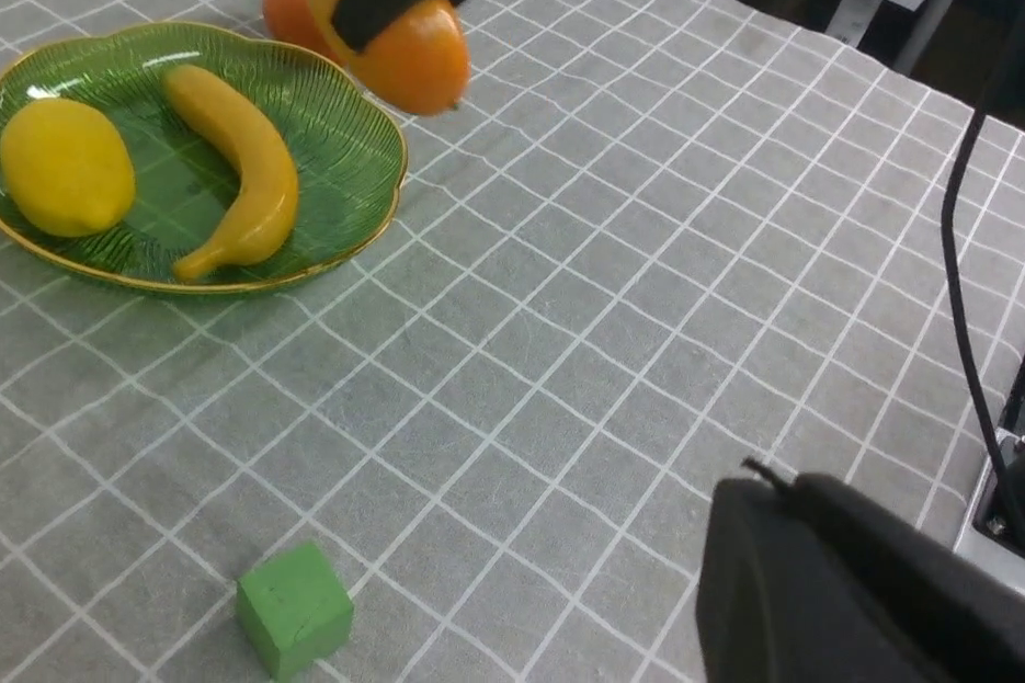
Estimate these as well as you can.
If a label said the lemon is longer than the green plate at pixel (x=99, y=70), would the label be inaccurate?
yes
Two claims: the persimmon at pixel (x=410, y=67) is to the left of the lemon, or the persimmon is to the right of the lemon, from the camera's view. Which direction appears in the true claim: right or left?
right
If both were equally far from the lens, would the green plate at pixel (x=99, y=70) block less of the view behind it than the lemon?
no
If the persimmon should be pushed toward the banana, do the fingers go on its left or right side in the camera image?
right
Which way should the wrist camera pan, left or right, to bring the lemon to the middle of the image?
left
